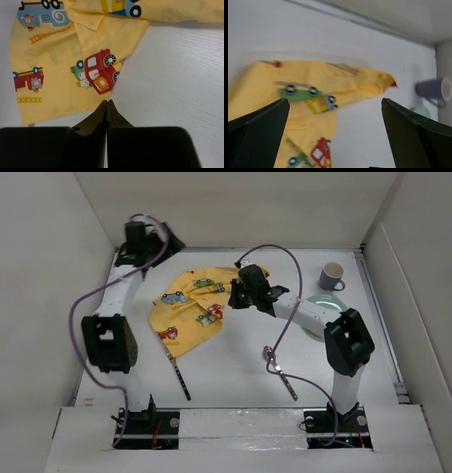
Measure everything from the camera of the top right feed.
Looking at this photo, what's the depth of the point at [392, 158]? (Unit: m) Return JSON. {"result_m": 0.526}
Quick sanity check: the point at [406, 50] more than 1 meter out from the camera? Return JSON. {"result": false}
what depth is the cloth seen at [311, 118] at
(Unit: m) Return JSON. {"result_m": 0.345}
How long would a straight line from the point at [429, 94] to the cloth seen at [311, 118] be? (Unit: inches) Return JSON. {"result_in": 18.5}
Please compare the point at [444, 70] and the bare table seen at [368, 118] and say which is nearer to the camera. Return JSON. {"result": "bare table seen at [368, 118]"}
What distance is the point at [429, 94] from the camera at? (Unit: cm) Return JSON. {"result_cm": 59.4}
